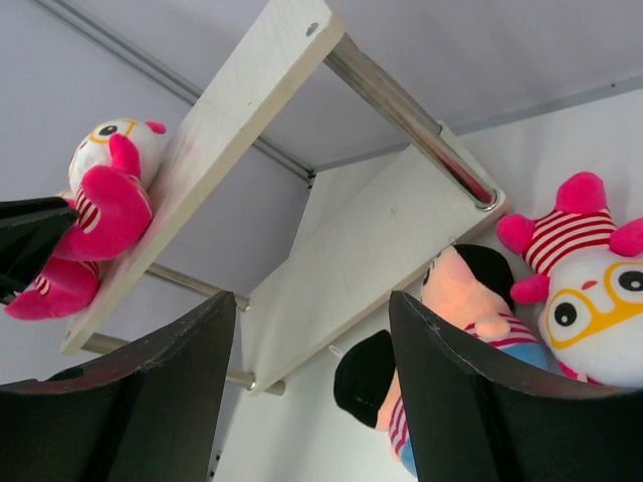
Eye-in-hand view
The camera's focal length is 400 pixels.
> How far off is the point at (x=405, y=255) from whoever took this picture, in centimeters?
I'd say 51.7 centimeters.
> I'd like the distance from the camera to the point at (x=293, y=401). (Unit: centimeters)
The camera is 65.1 centimeters from the point at (x=293, y=401).
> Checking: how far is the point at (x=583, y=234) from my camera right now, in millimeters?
Somewhere near 367 millimeters.
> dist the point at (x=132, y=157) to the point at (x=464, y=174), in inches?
They're about 13.7 inches apart.
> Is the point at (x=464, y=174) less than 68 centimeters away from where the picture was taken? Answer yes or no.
Yes.
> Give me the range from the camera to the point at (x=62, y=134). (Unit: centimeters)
That's 65.5 centimeters.
